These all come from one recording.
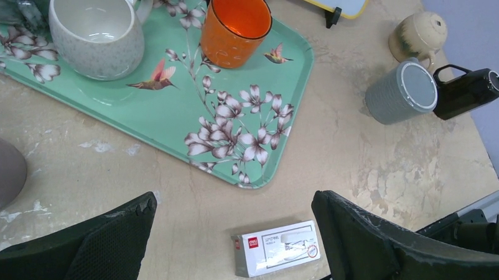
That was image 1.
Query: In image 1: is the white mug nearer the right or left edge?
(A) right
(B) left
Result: (B) left
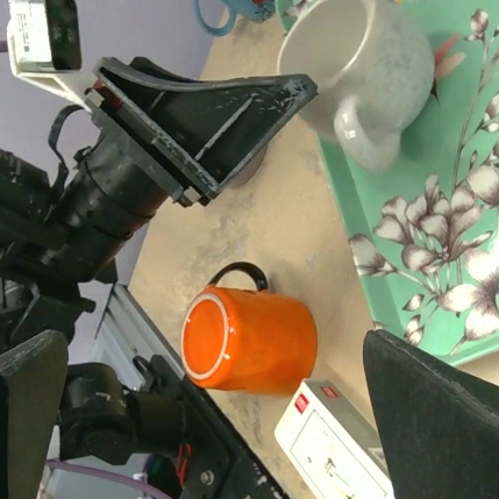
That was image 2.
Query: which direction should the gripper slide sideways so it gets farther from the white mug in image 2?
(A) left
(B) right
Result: (A) left
